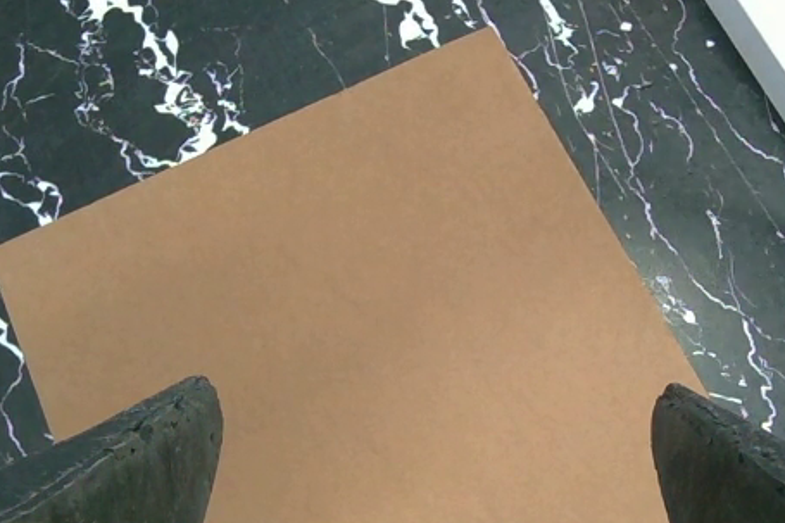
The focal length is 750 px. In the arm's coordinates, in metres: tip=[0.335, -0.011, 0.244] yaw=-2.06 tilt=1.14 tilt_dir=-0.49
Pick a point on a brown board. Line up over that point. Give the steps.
Brown board: pixel (370, 266)
Spot straight below the gripper: (439, 460)
Gap right in the picture ≈ -0.036 m
Gap up in the picture ≈ 0.100 m
Picture right, in the arm's axes = (cos(yaw), sin(yaw)) = (cos(-2.06), sin(-2.06)) = (-0.470, -0.883)
Picture up, in the arm's axes = (-sin(yaw), cos(yaw)) = (0.883, -0.470)
Move = gap right * picture right + gap up * picture up = -0.036 * (-0.470, -0.883) + 0.100 * (0.883, -0.470) = (0.105, -0.015) m
Target = tip + move = (0.335, -0.011) + (0.105, -0.015) = (0.440, -0.026) m
Length of the move = sqrt(0.105^2 + (-0.015)^2) = 0.106 m
Already lined up (within 0.02 m)? 0.106 >= 0.02, so no
